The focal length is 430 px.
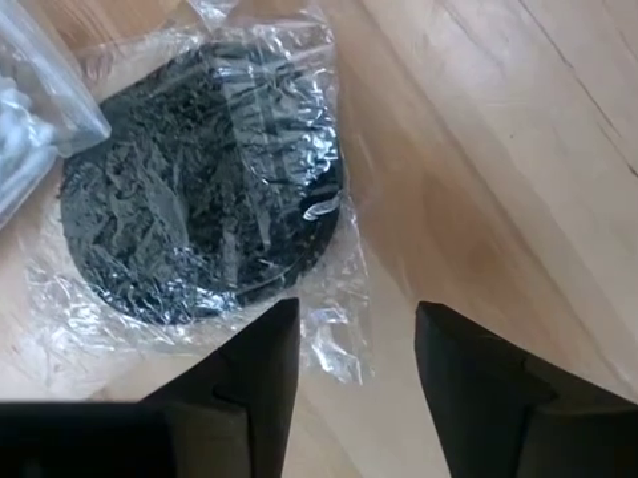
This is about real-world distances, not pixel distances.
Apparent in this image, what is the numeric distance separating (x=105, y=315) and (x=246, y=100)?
3.50 inches

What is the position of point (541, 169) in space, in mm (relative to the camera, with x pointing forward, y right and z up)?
(109, 56, 18)

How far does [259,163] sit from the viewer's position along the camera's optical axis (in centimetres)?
11.9

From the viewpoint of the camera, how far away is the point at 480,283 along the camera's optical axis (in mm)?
117

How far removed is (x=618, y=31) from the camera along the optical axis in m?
0.101

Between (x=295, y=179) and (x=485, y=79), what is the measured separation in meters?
0.055

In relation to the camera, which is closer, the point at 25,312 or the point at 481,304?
the point at 481,304

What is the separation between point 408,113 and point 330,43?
29mm

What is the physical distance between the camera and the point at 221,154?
0.121 metres

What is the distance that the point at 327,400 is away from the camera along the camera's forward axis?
13.2cm

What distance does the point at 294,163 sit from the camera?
0.388 feet

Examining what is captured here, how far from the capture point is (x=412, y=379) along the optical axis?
0.410 feet

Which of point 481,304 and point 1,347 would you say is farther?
point 1,347

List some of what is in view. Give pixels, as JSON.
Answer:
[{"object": "clear wrapper", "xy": [204, 186]}]

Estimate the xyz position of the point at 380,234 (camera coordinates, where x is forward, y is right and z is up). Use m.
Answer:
(0.121, 0.017, 0.001)

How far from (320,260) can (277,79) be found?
0.170 ft

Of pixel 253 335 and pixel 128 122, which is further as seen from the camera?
pixel 128 122

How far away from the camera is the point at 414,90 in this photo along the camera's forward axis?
0.373 feet
